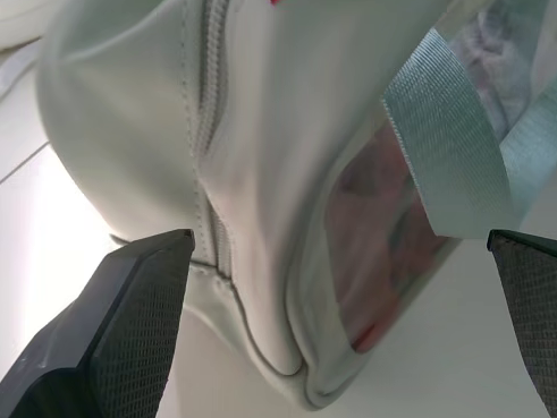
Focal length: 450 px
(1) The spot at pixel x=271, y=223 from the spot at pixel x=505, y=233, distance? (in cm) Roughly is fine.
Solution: 5 centimeters
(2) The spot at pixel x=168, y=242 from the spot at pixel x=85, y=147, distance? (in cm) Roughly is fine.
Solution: 5 centimeters
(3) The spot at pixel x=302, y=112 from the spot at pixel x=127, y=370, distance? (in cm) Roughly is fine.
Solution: 6 centimeters
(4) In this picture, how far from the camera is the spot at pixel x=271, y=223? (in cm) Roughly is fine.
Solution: 10 centimeters
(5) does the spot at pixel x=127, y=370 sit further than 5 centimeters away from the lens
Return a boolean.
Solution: true
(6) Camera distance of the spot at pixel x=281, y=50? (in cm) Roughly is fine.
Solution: 9 centimeters
